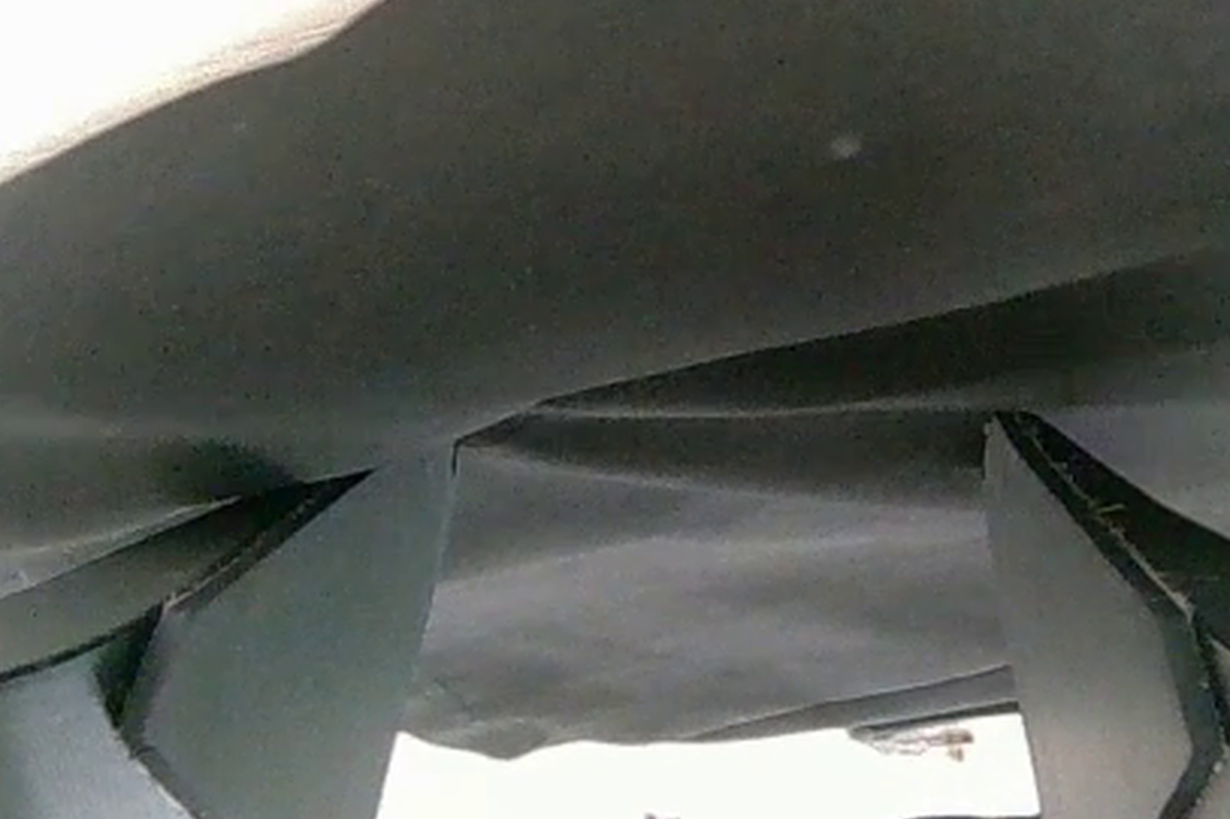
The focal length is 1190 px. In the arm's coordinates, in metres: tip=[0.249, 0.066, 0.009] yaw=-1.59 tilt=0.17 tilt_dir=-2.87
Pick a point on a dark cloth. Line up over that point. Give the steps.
Dark cloth: pixel (1019, 19)
Going straight down, the gripper lands at: (711, 434)
Gap right in the picture ~ 0.025 m
Gap up in the picture ~ 0.075 m
Picture right, in the arm's axes = (cos(yaw), sin(yaw)) = (cos(-1.59), sin(-1.59)) = (-0.019, -1.000)
Picture up, in the arm's axes = (-sin(yaw), cos(yaw)) = (1.000, -0.019)
Move = gap right * picture right + gap up * picture up = 0.025 * (-0.019, -1.000) + 0.075 * (1.000, -0.019) = (0.075, -0.026) m
Goal = tip + move = (0.249, 0.066) + (0.075, -0.026) = (0.324, 0.040) m
Length of the move = sqrt(0.075**2 + (-0.026)**2) = 0.079 m
Already lined up (within 0.02 m)? 0.079 >= 0.02, so no
